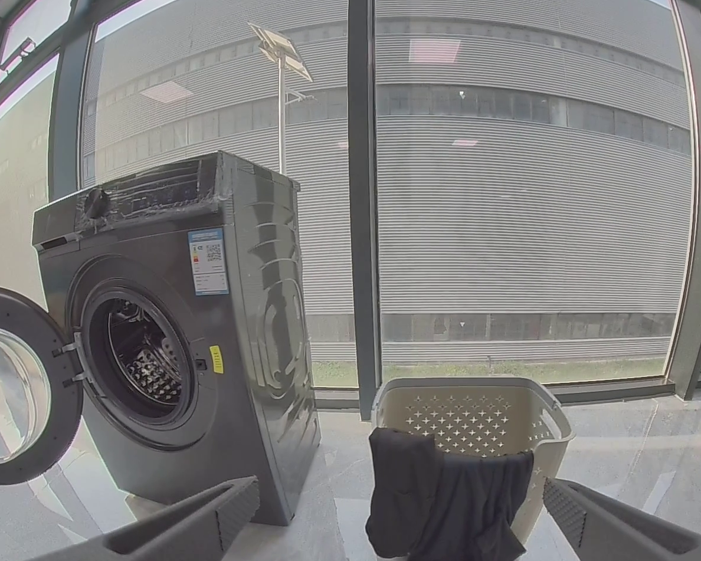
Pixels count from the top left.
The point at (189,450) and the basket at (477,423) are 698 millimetres apart.
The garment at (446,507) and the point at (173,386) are 703 millimetres apart.
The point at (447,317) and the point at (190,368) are 891 millimetres apart.
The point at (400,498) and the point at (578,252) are 1107 millimetres apart.
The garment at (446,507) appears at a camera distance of 414 millimetres.
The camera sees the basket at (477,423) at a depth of 666 millimetres.
